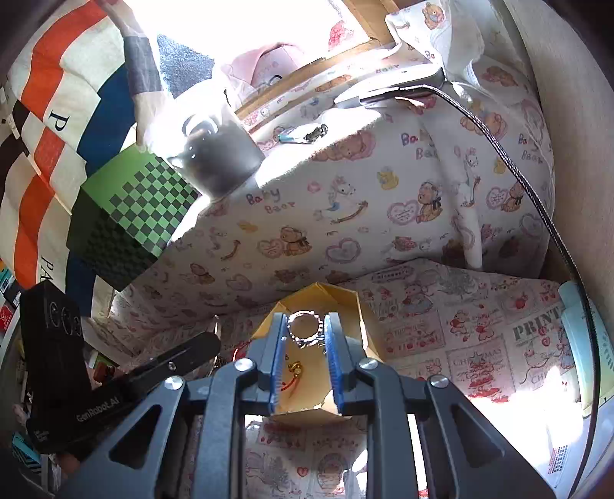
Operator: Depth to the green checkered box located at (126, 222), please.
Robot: Close to 203 mm.
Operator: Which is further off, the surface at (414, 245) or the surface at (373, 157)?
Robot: Probably the surface at (414, 245).
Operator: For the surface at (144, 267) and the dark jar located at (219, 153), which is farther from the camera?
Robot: The surface at (144, 267), by depth.
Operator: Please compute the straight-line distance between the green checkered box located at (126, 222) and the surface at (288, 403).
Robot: They're about 251 mm apart.
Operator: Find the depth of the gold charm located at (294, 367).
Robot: About 202 mm from the camera.
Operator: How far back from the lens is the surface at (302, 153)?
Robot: It's about 169 mm away.
